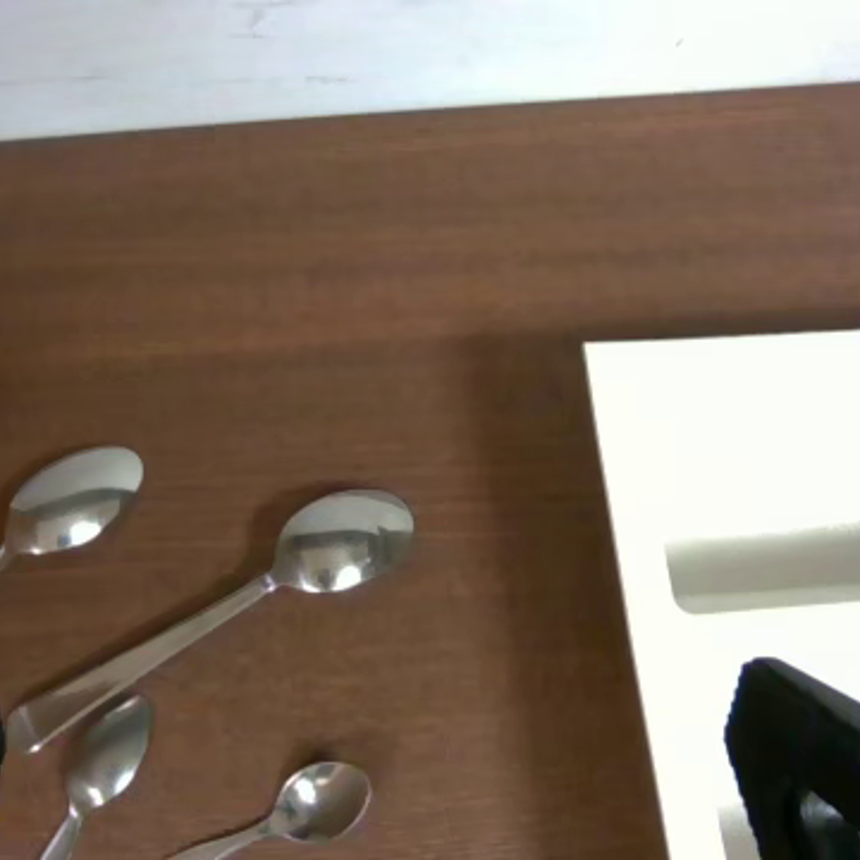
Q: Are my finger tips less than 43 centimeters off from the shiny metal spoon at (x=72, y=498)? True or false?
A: true
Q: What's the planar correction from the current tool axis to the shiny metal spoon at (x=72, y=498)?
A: 13.2 centimeters left; 10.5 centimeters down
